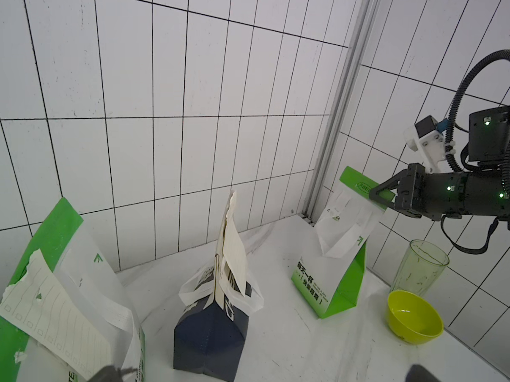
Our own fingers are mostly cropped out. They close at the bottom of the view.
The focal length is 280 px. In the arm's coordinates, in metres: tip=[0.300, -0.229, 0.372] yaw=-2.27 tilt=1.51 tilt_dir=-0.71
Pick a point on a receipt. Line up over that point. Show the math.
Receipt: at (60, 317)
Where the gripper would land: below the picture
Error right in the picture ≈ -0.151 m
Error up in the picture ≈ 0.119 m
Picture right, in the arm's axes = (cos(yaw), sin(yaw)) = (cos(-2.27), sin(-2.27)) = (-0.644, -0.765)
Picture up, in the arm's axes = (-sin(yaw), cos(yaw)) = (0.765, -0.644)
Move = error right · picture right + error up · picture up = -0.151 · (-0.644, -0.765) + 0.119 · (0.765, -0.644) = (0.188, 0.039) m
New position = tip + move = (0.300, -0.229) + (0.188, 0.039) = (0.488, -0.190) m
Distance to move = √(0.188² + 0.039²) = 0.192 m
Lined up before moving (within 0.02 m)? 0.192 ≥ 0.02, so no
